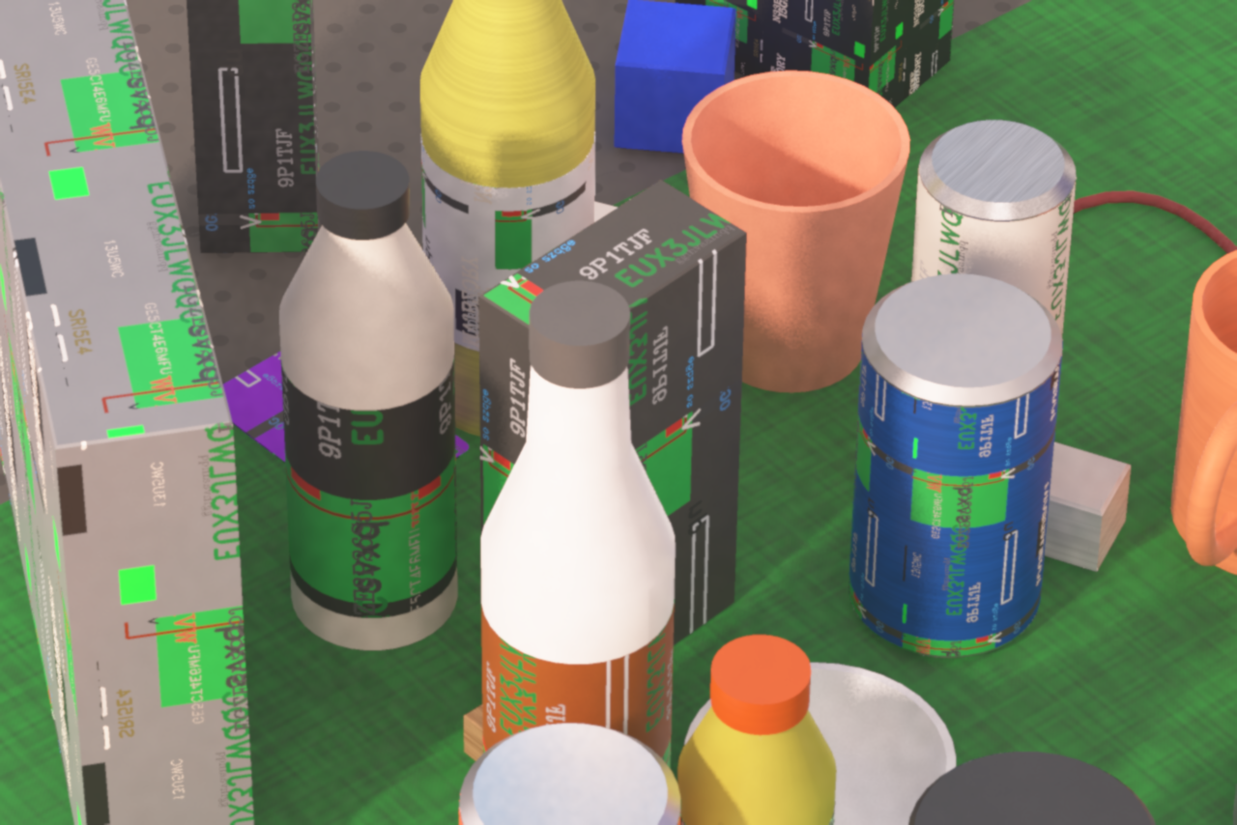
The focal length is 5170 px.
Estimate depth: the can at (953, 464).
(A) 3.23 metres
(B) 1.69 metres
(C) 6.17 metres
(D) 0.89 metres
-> (B) 1.69 metres
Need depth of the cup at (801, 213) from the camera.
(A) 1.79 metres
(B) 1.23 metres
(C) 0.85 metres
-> (A) 1.79 metres
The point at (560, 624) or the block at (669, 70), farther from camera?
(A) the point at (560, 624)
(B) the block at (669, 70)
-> (B) the block at (669, 70)
